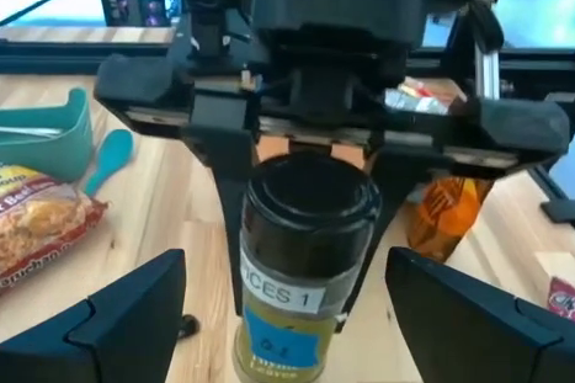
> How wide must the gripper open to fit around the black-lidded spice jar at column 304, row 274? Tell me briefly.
Approximately 40 mm.
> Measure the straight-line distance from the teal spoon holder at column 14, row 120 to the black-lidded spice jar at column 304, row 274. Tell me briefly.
431 mm
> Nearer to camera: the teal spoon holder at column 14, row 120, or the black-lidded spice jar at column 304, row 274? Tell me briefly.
The black-lidded spice jar, it seems.
